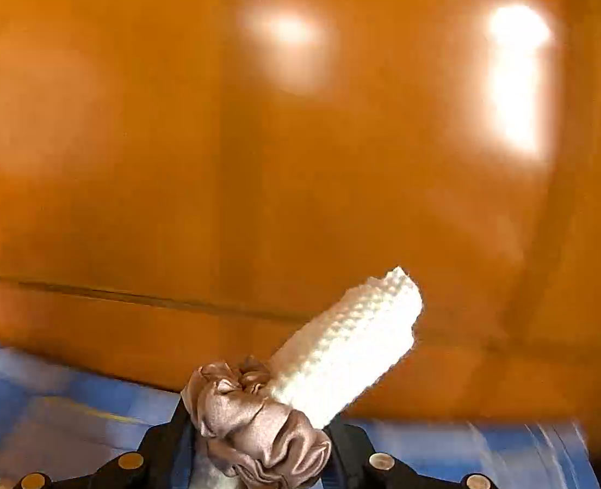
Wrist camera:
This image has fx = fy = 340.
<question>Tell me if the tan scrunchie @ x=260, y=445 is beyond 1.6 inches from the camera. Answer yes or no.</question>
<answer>yes</answer>
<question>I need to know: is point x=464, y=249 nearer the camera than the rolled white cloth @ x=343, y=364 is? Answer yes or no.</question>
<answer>no</answer>
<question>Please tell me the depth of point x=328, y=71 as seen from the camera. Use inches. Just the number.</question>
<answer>11.4</answer>
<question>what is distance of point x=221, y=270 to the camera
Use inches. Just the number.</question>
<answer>14.7</answer>
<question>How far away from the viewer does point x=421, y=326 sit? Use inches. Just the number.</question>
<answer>15.6</answer>
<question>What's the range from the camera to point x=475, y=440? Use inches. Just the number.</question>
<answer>16.2</answer>
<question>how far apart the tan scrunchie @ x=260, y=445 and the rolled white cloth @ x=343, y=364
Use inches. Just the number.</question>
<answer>1.3</answer>
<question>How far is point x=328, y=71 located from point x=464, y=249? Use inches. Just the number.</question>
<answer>9.3</answer>
